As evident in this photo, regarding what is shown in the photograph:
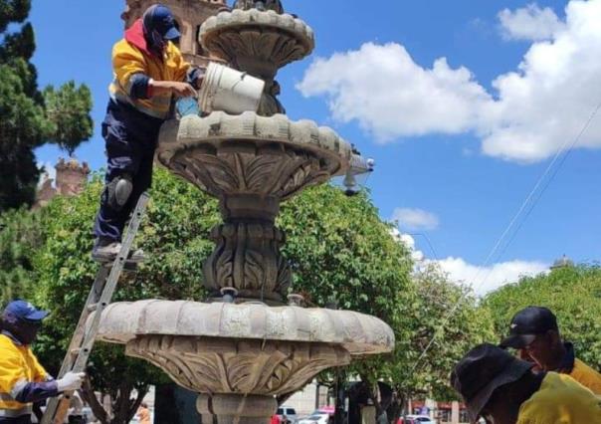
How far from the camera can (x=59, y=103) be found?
18266 mm

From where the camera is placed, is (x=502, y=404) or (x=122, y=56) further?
(x=122, y=56)

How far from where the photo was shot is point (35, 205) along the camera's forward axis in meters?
19.8

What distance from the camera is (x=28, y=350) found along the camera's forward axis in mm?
5508

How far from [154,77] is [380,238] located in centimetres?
1718

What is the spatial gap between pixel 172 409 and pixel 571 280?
109 feet

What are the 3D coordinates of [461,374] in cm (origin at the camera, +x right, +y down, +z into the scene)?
(56, 57, 288)

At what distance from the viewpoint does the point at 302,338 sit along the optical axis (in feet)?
18.2

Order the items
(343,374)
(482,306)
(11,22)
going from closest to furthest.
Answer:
(11,22) < (343,374) < (482,306)

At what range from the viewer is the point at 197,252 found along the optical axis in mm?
19781

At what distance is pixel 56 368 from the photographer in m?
26.0

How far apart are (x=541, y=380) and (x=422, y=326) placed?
86.9ft

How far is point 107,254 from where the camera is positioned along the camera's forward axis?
587 cm

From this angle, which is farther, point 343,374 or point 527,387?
point 343,374

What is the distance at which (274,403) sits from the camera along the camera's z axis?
6.60m

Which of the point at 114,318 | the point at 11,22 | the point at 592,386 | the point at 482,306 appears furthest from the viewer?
the point at 482,306

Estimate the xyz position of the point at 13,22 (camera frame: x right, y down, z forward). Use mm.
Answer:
(-6253, -4129, 18016)

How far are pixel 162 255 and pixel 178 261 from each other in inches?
20.6

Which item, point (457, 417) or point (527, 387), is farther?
point (457, 417)

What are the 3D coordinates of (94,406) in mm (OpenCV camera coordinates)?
(-5628, 5303, 22547)

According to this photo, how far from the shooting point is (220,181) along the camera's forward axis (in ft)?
22.1

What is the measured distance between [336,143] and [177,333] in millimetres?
1931

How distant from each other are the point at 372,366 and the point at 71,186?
29757 millimetres
